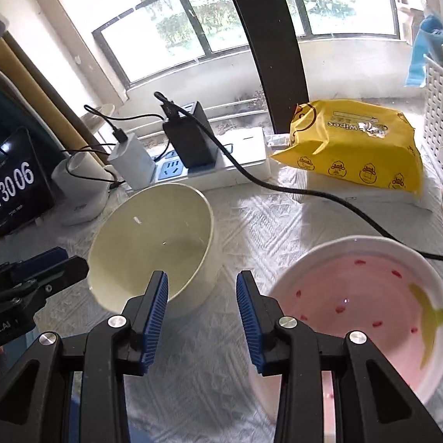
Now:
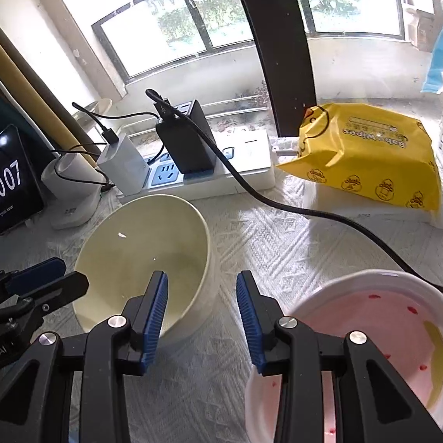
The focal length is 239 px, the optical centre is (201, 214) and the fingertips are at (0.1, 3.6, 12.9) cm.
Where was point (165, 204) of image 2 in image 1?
[172, 192]
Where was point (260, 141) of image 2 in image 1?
[256, 137]
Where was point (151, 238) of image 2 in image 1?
[158, 226]
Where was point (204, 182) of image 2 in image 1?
[206, 175]
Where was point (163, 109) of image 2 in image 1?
[169, 109]
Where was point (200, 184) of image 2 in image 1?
[203, 177]
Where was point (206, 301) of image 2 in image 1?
[210, 278]
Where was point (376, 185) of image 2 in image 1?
[360, 169]
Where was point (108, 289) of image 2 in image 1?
[119, 273]
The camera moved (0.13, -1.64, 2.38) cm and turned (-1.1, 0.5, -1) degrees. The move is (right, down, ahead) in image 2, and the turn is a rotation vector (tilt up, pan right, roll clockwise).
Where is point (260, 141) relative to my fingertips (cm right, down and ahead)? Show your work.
Same point in image 1: (256, 137)
Lens distortion: small
With the camera's turn undone = (256, 137) rotated by (1.1, -0.5, 1) degrees = (256, 133)
Parallax in y = 133 − 141 = -8 px, too small to triangulate
Depth ≈ 24.3 cm
Right of the camera ≈ 6.3 cm
Down from the camera ≈ -7.8 cm
Offset = (right, down, depth) − fingertips = (6.3, -7.8, 24.3) − (0.1, 3.6, 12.9) = (6.2, -11.4, 11.4) cm
Between the fingers? no
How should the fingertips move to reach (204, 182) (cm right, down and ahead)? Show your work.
Same point in image 1: (206, 175)
Lens distortion: small
With the camera's turn undone = (206, 175) rotated by (1.1, -0.5, 1) degrees = (205, 170)
Parallax in y = 170 − 182 = -12 px
Pixels from centre = 170 − 214 = -44 px
Depth = (focal length × move down − pixels from centre × move ahead) ÷ parallax = (239 × (-1.64) − (-44) × 2.38) ÷ (-12) = (-391.96 − (-104.72)) ÷ (-12) = -287.24 ÷ (-12) = 23.9 cm
Right of the camera = (x − centre x) × depth ÷ focal length = (204 − 201) × 23.9 ÷ 239 = 0.3 cm
Down from the camera = (y − centre y) × depth ÷ focal length = (182 − 214) × 23.9 ÷ 239 = -3.2 cm
Offset = (right, down, depth) − fingertips = (0.3, -3.2, 23.9) − (0.1, 3.6, 12.9) = (0.2, -6.8, 11.0) cm
Between the fingers? no
